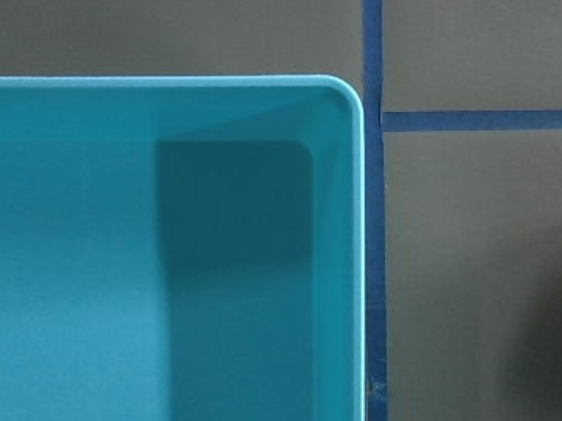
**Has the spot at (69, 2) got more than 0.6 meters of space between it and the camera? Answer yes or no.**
no

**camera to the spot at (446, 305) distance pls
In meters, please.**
0.365 meters

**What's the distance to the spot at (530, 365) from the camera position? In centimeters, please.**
36.6 centimeters

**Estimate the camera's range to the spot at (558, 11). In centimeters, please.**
37.1 centimeters

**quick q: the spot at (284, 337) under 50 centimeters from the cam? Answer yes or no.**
yes

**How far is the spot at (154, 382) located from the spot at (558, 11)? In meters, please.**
0.276 meters

